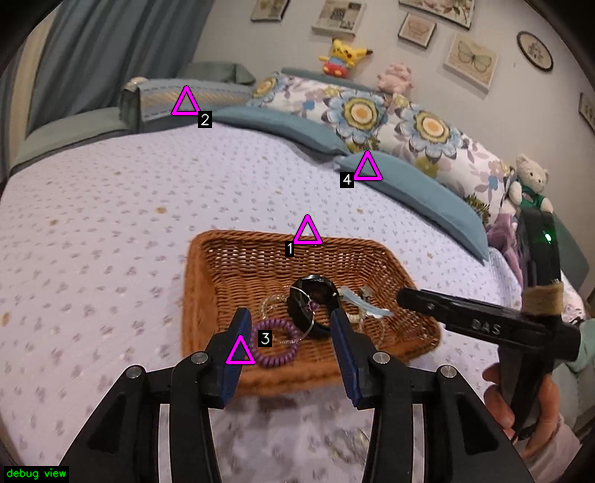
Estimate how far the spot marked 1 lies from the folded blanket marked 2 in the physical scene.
91.4 centimetres

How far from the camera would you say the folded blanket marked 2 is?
80.2 centimetres

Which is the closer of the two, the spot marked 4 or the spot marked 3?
the spot marked 3

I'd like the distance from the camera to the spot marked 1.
43.9 centimetres

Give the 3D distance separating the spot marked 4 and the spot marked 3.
77.4 centimetres

